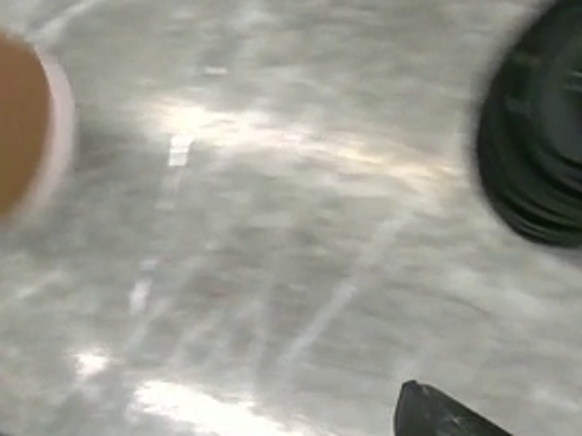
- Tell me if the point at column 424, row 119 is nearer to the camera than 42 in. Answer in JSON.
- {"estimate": true}
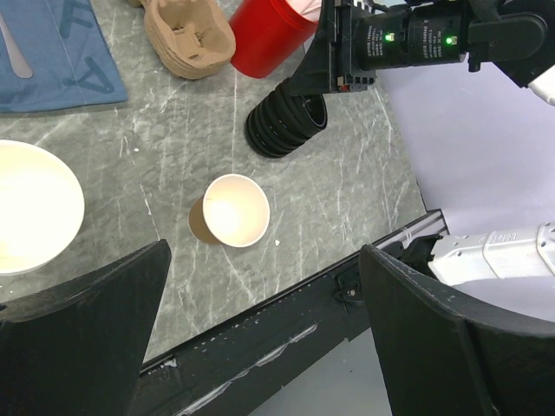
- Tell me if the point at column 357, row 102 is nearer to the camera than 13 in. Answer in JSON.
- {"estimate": false}
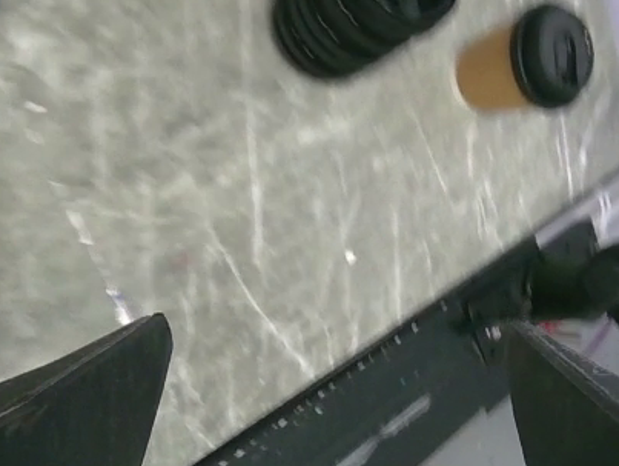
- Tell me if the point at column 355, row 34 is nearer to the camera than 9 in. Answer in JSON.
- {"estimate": false}
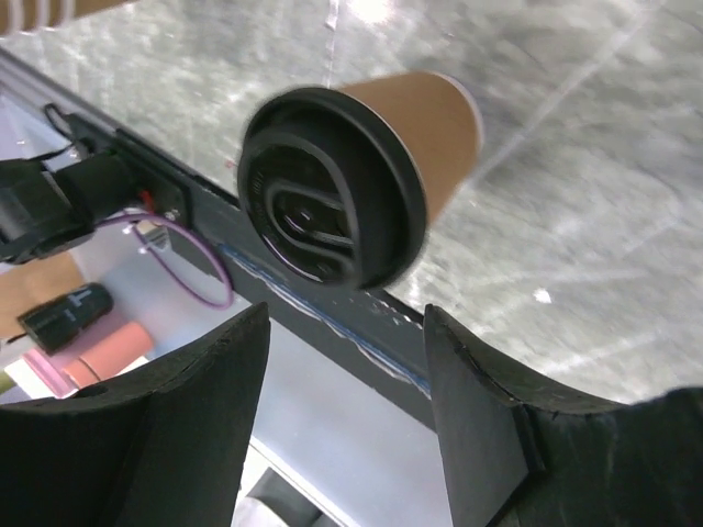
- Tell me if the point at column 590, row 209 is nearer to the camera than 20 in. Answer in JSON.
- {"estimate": true}
